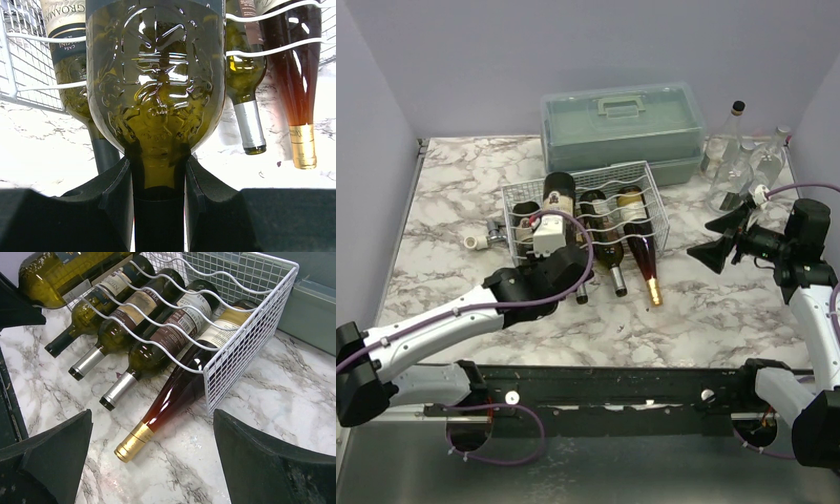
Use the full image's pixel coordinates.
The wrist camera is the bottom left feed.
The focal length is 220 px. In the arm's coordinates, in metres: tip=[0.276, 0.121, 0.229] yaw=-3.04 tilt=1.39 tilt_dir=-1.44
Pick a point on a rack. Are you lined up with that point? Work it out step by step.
Rack: at (247, 336)
Spot straight below the gripper: (181, 468)
Error right in the image: about 0.107 m
Error up in the image: about 0.141 m
Image right, in the arm's axes = (cos(yaw), sin(yaw)) = (cos(-3.04), sin(-3.04)) = (-0.995, -0.101)
Image up, in the arm's axes = (-sin(yaw), cos(yaw)) = (0.101, -0.995)
Move = error right * image right + error up * image up = 0.107 * (-0.995, -0.101) + 0.141 * (0.101, -0.995) = (-0.092, -0.151) m
Target = tip + move = (0.276, 0.121) + (-0.092, -0.151) = (0.184, -0.030) m
Length of the move = sqrt((-0.092)^2 + (-0.151)^2) = 0.177 m
Lined up (within 0.02 m)? 0.177 >= 0.02, so no
